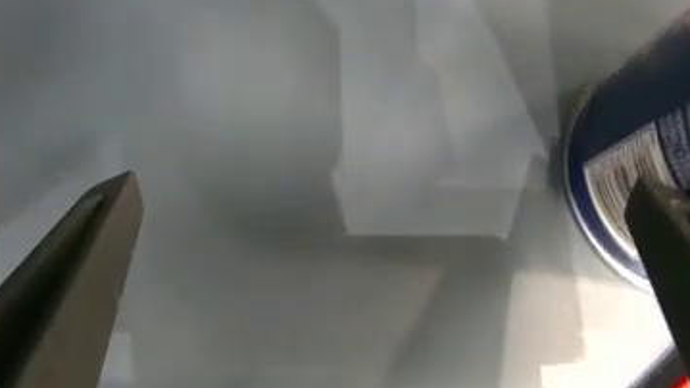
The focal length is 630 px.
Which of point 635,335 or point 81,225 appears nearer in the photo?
point 81,225

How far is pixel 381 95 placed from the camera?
17.0cm

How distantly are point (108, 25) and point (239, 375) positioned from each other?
10.1cm

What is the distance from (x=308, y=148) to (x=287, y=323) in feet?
0.150

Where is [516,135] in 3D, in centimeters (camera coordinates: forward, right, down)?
(16.8, 4.5, -1.5)

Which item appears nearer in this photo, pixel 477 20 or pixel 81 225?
pixel 81 225

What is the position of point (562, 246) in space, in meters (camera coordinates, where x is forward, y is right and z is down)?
(0.161, 0.055, 0.014)

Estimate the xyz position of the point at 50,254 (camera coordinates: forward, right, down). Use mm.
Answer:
(97, -46, 10)

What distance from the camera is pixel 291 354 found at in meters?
0.155

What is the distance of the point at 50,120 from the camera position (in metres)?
0.168

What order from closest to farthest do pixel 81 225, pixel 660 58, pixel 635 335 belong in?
pixel 81 225
pixel 660 58
pixel 635 335

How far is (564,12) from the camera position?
0.575 ft

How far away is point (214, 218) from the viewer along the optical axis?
0.162 m

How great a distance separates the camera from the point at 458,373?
154 mm

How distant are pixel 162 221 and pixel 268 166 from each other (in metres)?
0.031

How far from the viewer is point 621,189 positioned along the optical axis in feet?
0.467

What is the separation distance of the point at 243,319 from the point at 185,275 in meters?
0.019

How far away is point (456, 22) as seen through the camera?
175 millimetres

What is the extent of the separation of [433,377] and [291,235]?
0.166ft

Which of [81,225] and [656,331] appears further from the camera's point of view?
[656,331]

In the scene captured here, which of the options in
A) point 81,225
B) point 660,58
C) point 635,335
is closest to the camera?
point 81,225

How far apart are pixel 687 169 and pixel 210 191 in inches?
4.31

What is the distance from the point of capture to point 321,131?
168 mm
